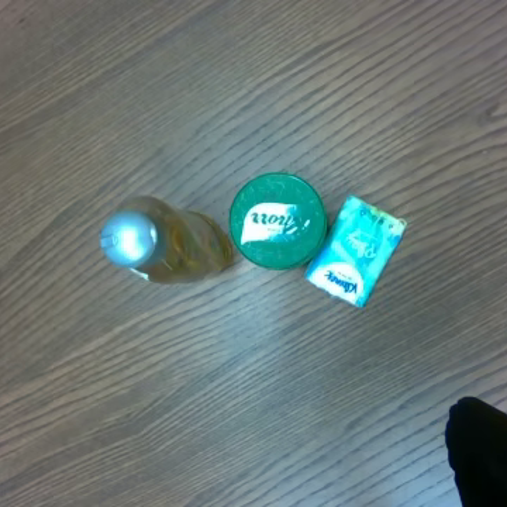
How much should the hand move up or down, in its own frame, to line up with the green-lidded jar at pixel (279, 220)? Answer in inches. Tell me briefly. Shift 1.4 inches down.
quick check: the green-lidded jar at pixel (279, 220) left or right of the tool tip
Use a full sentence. In the photo, the green-lidded jar at pixel (279, 220) is found to the right of the gripper.
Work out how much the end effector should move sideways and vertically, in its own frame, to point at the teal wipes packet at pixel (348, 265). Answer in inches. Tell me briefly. It's 3.5 inches right and 3.3 inches down.
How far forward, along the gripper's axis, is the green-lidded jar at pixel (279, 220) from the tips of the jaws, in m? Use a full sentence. For the fingertips to be even with the green-lidded jar at pixel (279, 220), the arm must advance 0.209 metres.
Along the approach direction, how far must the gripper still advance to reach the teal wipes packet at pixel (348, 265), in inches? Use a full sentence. The fingertips would come level with the teal wipes packet at pixel (348, 265) after a forward move of 9.6 inches.
